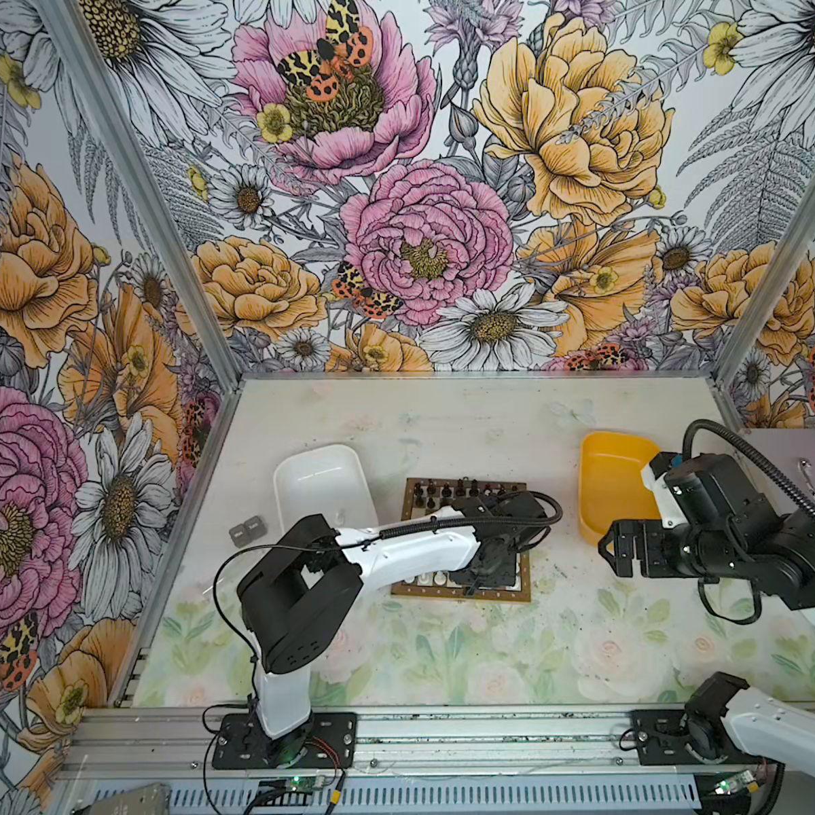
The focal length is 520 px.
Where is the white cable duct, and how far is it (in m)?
(646, 797), 0.713 m
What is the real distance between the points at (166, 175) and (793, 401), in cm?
126.8
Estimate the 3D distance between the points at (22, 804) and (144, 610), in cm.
30.1
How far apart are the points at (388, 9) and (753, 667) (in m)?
1.161
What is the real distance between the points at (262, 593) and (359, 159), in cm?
75.2
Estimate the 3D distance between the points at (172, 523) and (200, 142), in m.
0.708
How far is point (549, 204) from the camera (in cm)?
97.3
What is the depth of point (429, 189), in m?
0.951
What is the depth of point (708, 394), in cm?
123.7
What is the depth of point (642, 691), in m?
0.804
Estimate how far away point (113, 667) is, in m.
0.851
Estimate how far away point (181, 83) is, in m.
0.815
